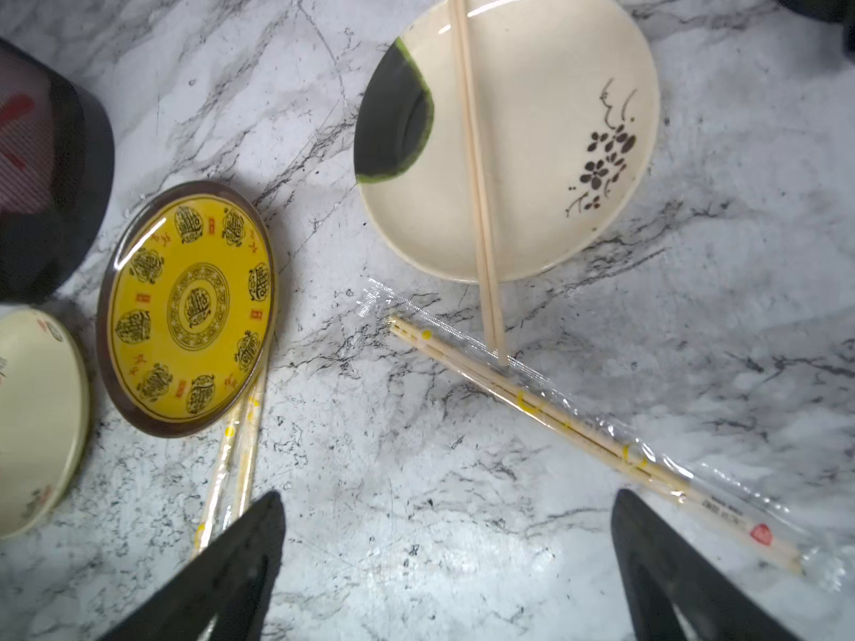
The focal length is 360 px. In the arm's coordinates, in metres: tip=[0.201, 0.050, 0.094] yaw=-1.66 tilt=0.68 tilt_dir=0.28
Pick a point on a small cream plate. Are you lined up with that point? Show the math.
Small cream plate: pixel (32, 419)
Spot straight below the gripper: (501, 450)
Offset right in the picture: about -0.362 m
Offset up in the picture: about 0.000 m
Picture right, in the arm's axes = (cos(yaw), sin(yaw)) = (cos(-1.66), sin(-1.66)) = (-0.089, -0.996)
Picture up, in the arm's axes = (-sin(yaw), cos(yaw)) = (0.996, -0.089)
Move = offset right * picture right + offset up * picture up = -0.362 * (-0.089, -0.996) + 0.000 * (0.996, -0.089) = (0.032, 0.361) m
New position = tip + move = (0.201, 0.050) + (0.032, 0.361) = (0.233, 0.411) m
Length of the move = sqrt(0.032^2 + 0.361^2) = 0.362 m
Lined up (within 0.02 m)? 0.362 >= 0.02, so no
